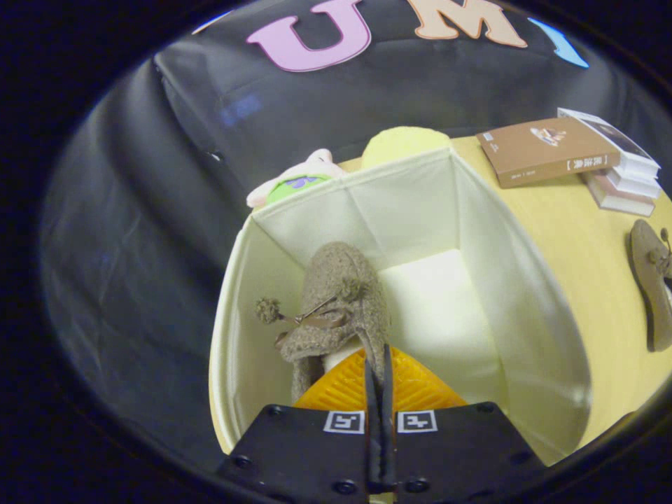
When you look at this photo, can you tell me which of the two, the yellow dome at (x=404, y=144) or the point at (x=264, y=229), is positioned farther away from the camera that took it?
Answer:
The yellow dome at (x=404, y=144).
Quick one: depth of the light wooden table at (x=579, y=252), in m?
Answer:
0.182 m.
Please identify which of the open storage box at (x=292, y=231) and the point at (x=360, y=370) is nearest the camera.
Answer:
The point at (x=360, y=370).
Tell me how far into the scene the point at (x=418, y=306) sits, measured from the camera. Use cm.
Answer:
24.8 cm.
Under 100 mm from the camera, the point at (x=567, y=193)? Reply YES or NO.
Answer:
NO.
